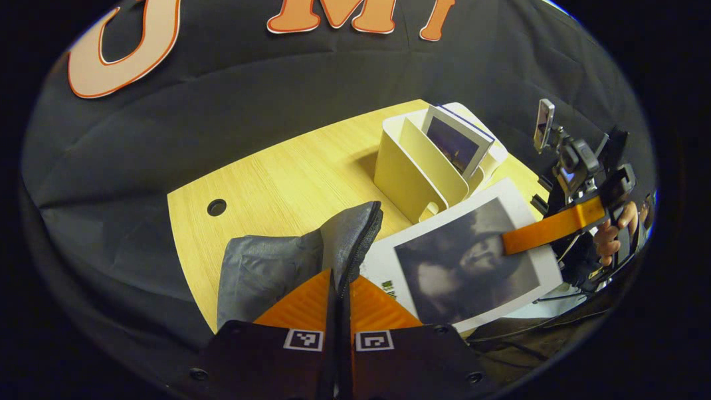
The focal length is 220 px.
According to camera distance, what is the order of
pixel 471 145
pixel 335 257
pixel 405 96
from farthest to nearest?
pixel 405 96 > pixel 471 145 > pixel 335 257

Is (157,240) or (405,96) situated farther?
(405,96)

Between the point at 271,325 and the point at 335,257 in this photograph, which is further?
the point at 335,257

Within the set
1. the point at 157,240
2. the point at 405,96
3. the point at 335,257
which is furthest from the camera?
the point at 405,96

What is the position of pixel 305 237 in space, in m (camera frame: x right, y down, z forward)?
(-0.100, 0.088, 0.422)

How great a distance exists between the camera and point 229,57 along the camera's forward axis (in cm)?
27.8

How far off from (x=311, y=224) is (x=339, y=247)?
0.353 meters

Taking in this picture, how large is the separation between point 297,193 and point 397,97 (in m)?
0.619

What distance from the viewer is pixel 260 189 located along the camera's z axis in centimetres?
52.6

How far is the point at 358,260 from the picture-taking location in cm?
13.1

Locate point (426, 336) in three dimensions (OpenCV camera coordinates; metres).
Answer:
(0.030, 0.062, 0.065)

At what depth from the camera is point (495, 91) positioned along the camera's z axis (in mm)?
734

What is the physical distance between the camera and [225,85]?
33.6 centimetres

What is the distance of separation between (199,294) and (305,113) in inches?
24.82

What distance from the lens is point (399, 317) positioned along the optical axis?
0.086 m

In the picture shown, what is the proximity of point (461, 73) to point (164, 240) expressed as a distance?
143.5 centimetres

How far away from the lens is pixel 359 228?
0.463 feet

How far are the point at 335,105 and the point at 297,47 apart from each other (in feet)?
0.955

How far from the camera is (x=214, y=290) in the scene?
342 millimetres

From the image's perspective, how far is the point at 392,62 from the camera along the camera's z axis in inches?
22.75

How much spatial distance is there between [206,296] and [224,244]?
0.486 feet

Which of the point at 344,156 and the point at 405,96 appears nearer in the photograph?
the point at 344,156

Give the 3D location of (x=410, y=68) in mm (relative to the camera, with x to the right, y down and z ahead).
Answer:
(227, -563, 645)
